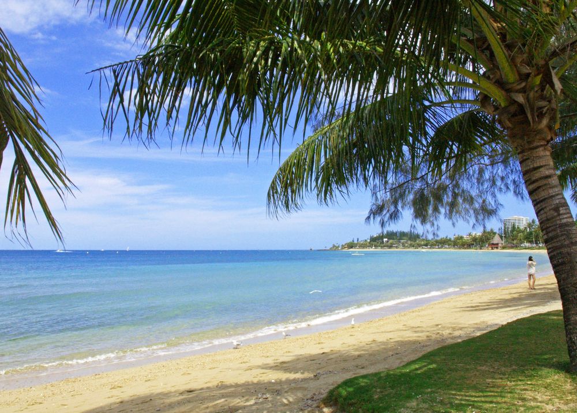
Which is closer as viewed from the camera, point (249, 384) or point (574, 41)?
point (574, 41)

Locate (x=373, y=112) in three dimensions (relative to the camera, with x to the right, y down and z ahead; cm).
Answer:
(84, -93, 419)

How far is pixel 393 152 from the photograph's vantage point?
187 inches

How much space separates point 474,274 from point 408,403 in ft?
105

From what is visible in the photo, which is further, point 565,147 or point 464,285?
point 464,285

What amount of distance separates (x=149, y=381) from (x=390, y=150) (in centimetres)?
541

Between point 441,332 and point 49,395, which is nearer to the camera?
point 49,395

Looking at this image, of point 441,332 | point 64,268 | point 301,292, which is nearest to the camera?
point 441,332

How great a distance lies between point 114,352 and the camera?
410 inches

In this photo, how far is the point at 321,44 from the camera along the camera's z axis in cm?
247

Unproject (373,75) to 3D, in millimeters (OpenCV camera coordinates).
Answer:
(482, -746, 2434)

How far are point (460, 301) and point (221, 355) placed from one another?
9051mm

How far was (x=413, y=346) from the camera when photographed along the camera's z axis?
285 inches

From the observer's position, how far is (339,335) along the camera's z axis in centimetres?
998

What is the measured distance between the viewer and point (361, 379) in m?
4.14

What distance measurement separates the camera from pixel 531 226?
1359 inches

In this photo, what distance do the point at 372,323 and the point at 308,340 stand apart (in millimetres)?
2718

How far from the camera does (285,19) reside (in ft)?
9.15

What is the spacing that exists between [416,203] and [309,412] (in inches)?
134

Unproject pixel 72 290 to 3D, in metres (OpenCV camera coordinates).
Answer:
(-13.24, 5.16, 26.20)

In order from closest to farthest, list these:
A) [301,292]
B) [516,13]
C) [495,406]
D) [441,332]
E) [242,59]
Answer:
[516,13] < [242,59] < [495,406] < [441,332] < [301,292]

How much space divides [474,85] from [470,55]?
0.31 metres

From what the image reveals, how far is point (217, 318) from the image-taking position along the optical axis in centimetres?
1502
